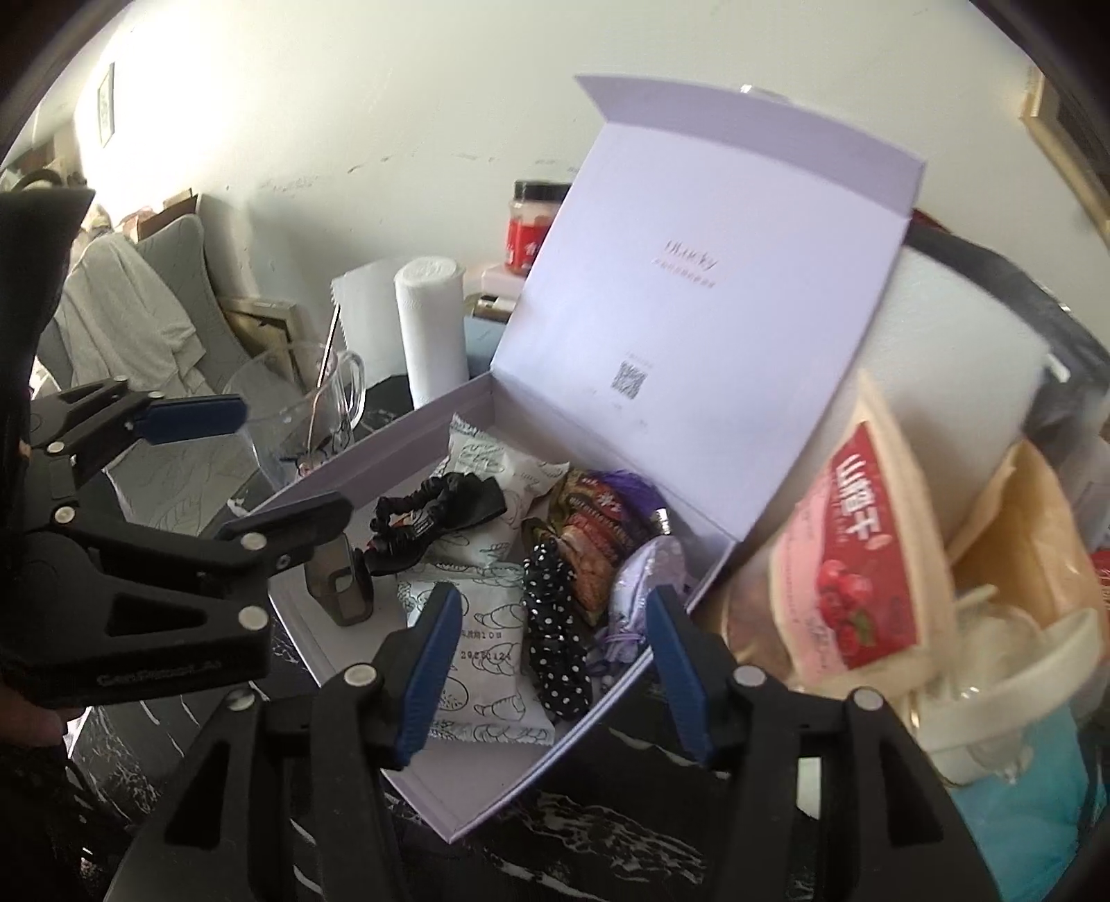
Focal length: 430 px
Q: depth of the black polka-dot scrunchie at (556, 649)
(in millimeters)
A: 207 millimeters.
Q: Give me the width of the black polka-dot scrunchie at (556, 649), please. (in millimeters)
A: 28 millimeters.
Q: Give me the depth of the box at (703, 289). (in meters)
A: 0.223 meters.
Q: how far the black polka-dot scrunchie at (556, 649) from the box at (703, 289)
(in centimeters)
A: 21.8 centimeters.
